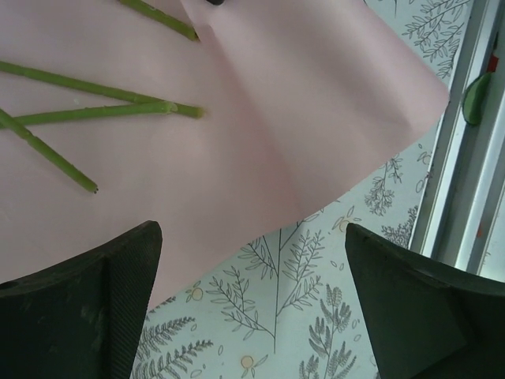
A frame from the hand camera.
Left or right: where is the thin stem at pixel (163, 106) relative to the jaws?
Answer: left
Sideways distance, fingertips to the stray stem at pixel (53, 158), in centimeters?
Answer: That's 11.1 cm to the left.
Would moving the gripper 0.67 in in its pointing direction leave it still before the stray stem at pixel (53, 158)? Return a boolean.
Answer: true
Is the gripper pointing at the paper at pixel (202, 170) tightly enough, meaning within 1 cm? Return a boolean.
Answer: false
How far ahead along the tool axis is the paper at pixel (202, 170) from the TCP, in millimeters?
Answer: Something like 41 mm.
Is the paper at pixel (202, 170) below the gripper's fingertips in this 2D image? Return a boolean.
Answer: False.
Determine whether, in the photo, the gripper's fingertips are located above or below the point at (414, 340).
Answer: In the photo, the gripper's fingertips are above the point at (414, 340).
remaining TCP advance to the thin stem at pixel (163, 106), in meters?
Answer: About 0.061 m along the axis.
